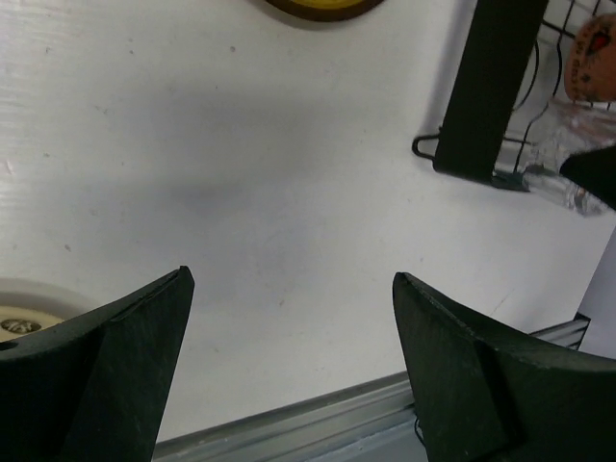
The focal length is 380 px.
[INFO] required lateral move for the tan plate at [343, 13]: Right.
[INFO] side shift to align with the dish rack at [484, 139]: Right: 120 millimeters.
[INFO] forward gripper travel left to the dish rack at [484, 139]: 122 millimeters.
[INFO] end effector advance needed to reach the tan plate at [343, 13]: 156 millimeters.
